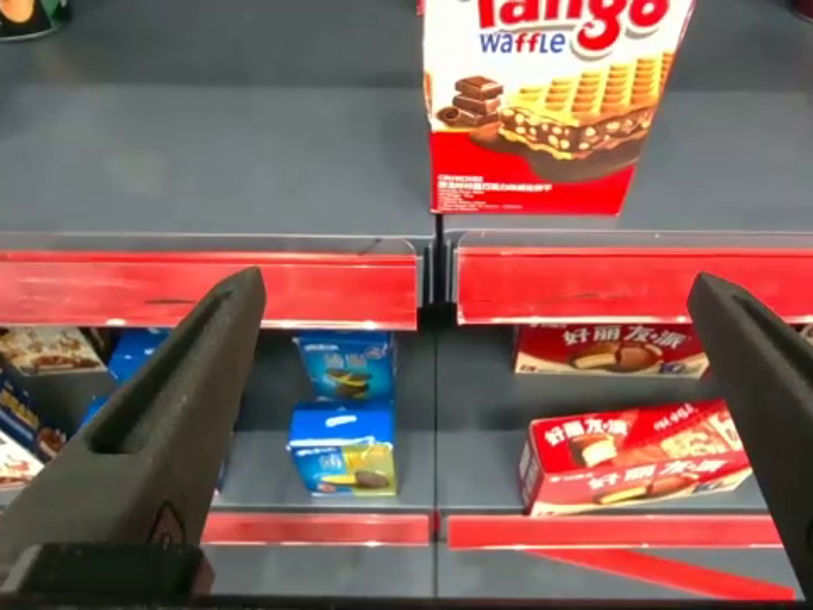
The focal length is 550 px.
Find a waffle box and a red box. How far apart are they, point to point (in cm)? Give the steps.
Waffle box: at (547, 68), depth: about 21.6 cm
Red box: at (644, 349), depth: about 64.2 cm
Offset across the image: about 24.3 cm
Depth offset = 64.2 - 21.6 = 42.6 cm
Total distance = sqrt(offset across the image^2 + depth offset^2) = sqrt(24.3^2 + 42.6^2) = 49.0 cm
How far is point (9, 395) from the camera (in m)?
0.492
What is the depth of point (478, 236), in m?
0.265
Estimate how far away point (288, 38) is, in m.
0.408
